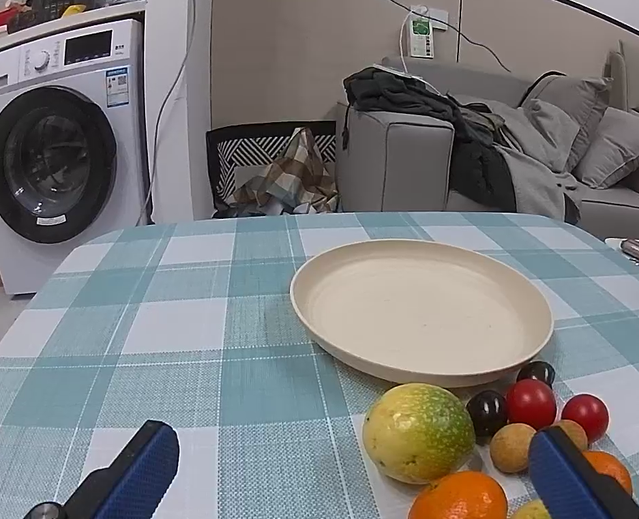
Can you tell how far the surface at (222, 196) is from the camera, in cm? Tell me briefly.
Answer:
Along the camera's viewing axis, the surface at (222, 196) is 168.1 centimeters out.
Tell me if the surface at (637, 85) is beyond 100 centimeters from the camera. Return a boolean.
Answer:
true
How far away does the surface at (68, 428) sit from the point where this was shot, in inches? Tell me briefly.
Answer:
The camera is separated from the surface at (68, 428) by 7.9 inches.
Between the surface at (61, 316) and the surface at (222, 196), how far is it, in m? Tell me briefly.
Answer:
The Euclidean distance from the surface at (222, 196) to the surface at (61, 316) measures 1.414 meters.
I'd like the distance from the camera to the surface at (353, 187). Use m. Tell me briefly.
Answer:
The camera sees the surface at (353, 187) at a depth of 1.368 meters.
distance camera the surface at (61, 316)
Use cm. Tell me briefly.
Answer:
The surface at (61, 316) is at a depth of 31.0 centimeters.
